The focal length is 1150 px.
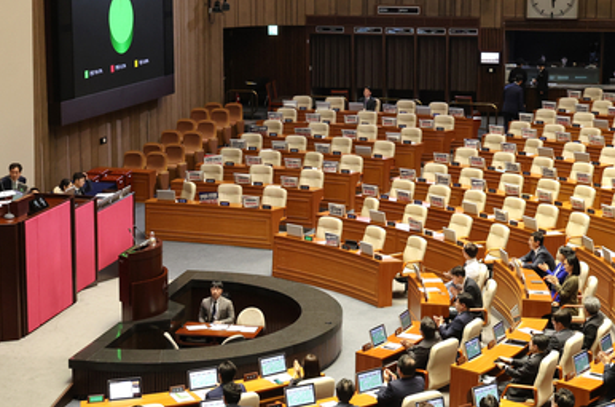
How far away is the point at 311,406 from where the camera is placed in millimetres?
10028

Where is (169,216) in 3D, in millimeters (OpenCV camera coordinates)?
(-2200, 204, 18424)

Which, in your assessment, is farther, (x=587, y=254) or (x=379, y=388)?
(x=587, y=254)

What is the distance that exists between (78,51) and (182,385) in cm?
964

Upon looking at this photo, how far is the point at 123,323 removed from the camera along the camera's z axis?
43.1 feet

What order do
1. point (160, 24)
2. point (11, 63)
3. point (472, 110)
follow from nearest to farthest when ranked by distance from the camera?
point (11, 63) < point (160, 24) < point (472, 110)

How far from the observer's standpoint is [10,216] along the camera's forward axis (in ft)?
42.0

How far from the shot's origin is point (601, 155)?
63.4ft

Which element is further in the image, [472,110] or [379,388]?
[472,110]

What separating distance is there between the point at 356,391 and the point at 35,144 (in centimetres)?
984

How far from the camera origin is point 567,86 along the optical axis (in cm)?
2726

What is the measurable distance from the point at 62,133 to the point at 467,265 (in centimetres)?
892

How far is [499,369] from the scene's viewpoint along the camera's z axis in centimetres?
1105

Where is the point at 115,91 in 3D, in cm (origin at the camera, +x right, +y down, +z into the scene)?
(-351, -204, 2111)

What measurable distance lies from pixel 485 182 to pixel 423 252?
362 centimetres

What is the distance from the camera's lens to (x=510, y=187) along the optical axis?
17498 millimetres

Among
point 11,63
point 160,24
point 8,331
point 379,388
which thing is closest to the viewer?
point 379,388

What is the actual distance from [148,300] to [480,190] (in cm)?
589

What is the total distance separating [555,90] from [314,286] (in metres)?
13.5

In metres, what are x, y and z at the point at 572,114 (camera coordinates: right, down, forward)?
(5.45, -1.83, 23.71)

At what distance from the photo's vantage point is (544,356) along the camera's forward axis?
10.8 metres

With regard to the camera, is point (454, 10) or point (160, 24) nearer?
point (160, 24)

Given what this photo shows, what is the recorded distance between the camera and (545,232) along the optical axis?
51.8ft
